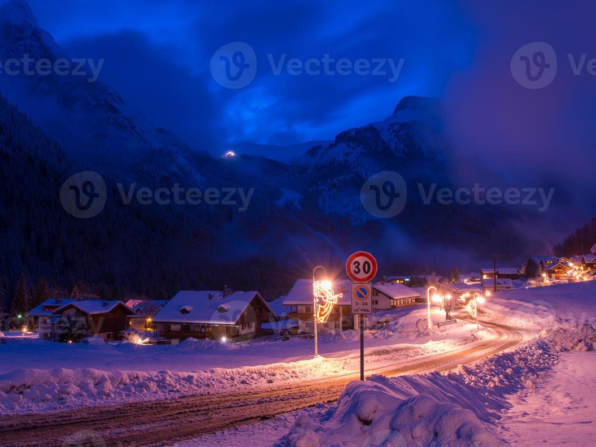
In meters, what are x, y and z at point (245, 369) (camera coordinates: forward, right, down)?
(17.59, -2.14, 5.89)

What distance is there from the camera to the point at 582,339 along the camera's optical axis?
2622 centimetres

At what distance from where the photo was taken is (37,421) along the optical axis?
404 inches

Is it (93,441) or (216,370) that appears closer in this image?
(93,441)

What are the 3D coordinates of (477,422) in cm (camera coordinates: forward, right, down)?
(719, 283, 317)

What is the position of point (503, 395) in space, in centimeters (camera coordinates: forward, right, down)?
(1457, 657, 553)

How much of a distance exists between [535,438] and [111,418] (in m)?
9.55

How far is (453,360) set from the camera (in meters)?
24.4

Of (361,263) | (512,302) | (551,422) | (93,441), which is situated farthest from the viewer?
(512,302)

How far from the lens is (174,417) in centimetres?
1102

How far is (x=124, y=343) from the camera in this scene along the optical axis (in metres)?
42.6

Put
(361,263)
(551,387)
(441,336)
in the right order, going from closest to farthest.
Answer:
(361,263)
(551,387)
(441,336)

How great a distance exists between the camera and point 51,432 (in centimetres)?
941

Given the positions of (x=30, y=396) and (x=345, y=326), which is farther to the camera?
(x=345, y=326)

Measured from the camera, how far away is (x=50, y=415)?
35.5ft

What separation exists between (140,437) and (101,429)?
118 cm

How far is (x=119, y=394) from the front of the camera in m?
13.0

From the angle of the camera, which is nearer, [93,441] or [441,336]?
[93,441]

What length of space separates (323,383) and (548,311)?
166 ft

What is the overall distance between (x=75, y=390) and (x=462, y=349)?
24.9m

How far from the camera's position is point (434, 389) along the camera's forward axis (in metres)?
11.6

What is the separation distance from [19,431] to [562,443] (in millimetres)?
11187

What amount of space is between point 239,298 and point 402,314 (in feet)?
84.5
